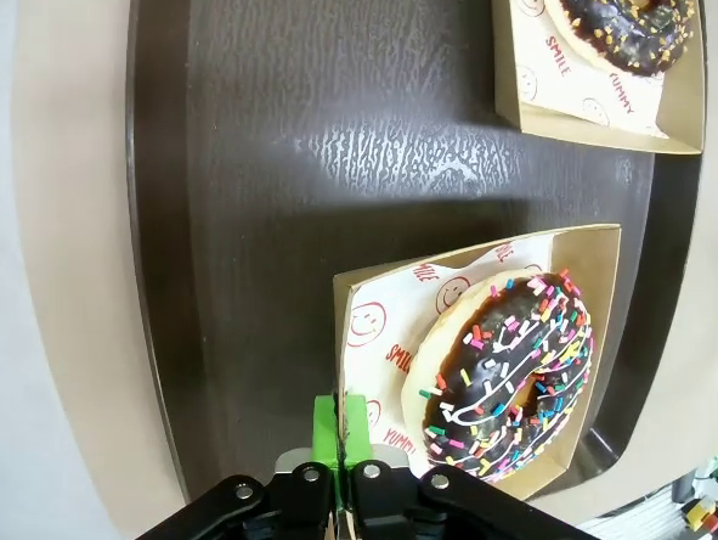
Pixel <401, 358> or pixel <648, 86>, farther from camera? Pixel <648, 86>
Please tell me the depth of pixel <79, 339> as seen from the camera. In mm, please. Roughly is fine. 189 mm
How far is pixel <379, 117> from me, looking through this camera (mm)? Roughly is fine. 184 mm
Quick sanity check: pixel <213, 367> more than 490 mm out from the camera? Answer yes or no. No
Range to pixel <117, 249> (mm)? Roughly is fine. 180 mm
